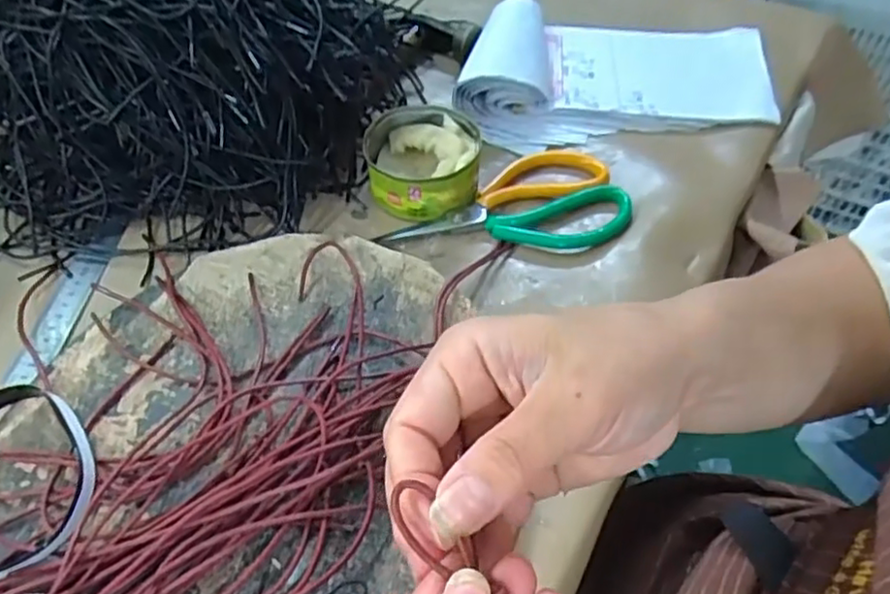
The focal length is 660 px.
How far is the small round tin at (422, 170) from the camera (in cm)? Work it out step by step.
Edge pixels: (362, 147), (482, 147)
Real span parallel to the image plane ≈ 8.6 cm
Span in pixels = 482 - 362 = 120 px
Depth = focal length · real span / span in pixels = 660 · 8.6 / 120 = 47.3 cm
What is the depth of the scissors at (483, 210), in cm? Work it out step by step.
Edge pixels: (376, 238), (617, 238)
Real span parallel to the image plane ≈ 17.2 cm
Span in pixels = 617 - 376 = 241 px
Depth = focal length · real span / span in pixels = 660 · 17.2 / 241 = 47.1 cm
